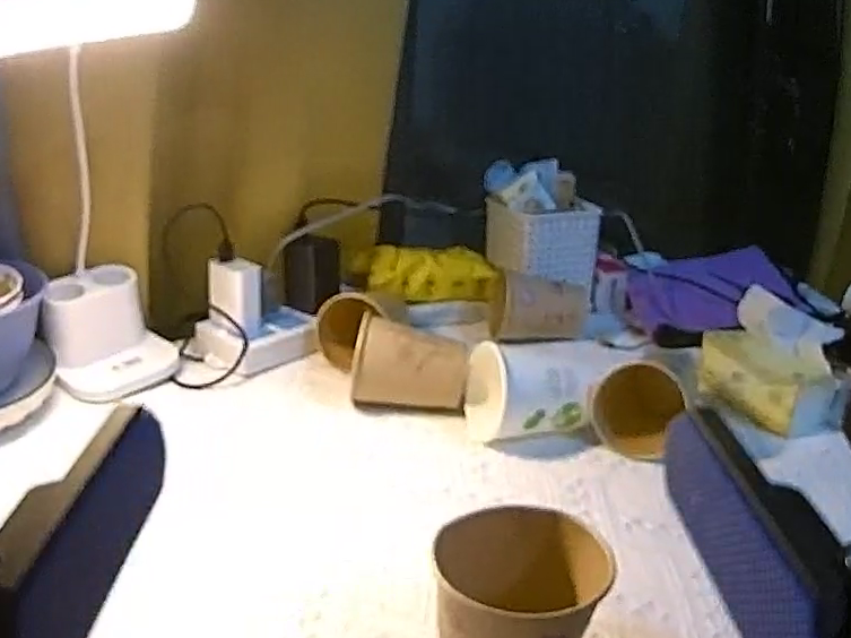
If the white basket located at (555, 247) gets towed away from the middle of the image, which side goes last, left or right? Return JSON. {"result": "left"}
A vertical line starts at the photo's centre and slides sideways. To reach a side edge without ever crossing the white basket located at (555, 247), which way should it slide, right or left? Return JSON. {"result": "left"}
